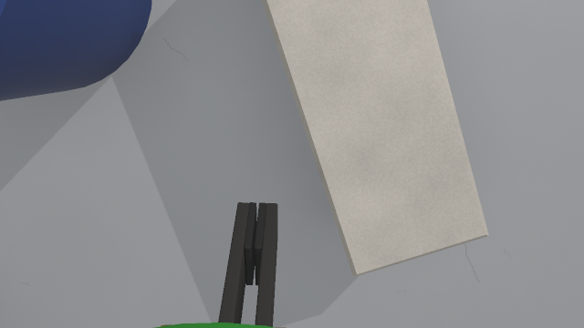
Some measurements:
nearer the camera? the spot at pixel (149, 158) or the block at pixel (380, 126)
the block at pixel (380, 126)

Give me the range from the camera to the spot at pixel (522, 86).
approx. 22.2 centimetres

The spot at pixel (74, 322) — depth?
approx. 24.5 centimetres

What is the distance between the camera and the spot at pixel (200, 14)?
approx. 21.5 centimetres

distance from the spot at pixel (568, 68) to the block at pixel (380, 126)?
approx. 11.2 centimetres

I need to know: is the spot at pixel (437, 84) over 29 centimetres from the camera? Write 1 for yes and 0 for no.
0

